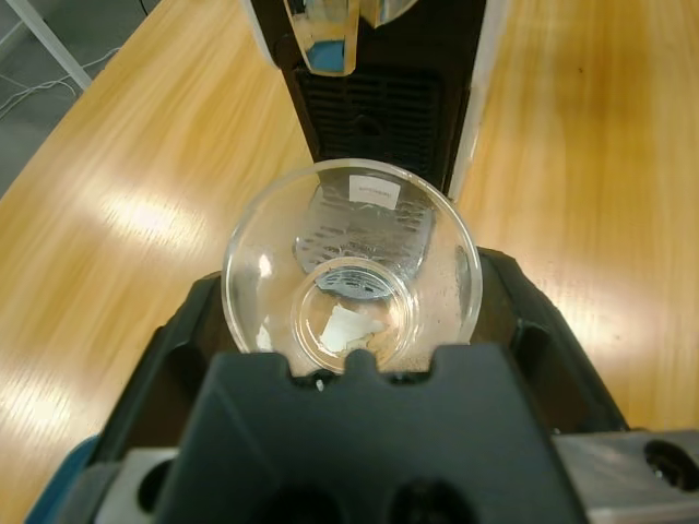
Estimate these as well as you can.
- measured depth of the spot at pixel (137, 283): 9.9 inches
- the spot at pixel (436, 158) distance from viewpoint: 7.1 inches
- less depth (the spot at pixel (74, 443) vs the spot at pixel (399, 425)): the spot at pixel (399, 425)
